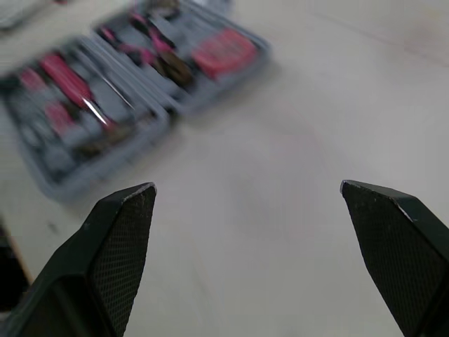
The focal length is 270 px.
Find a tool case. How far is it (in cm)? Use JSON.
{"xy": [131, 68], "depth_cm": 28.5}
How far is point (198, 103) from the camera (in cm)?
25.7
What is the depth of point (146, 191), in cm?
9.3
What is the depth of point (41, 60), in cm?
31.3
